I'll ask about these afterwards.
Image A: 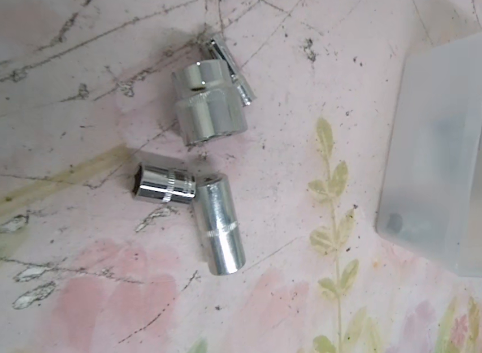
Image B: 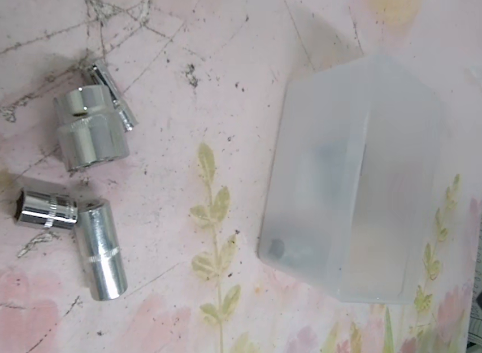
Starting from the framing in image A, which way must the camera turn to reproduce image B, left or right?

right

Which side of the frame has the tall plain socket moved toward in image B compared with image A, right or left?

left

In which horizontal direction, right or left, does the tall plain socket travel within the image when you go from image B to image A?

right

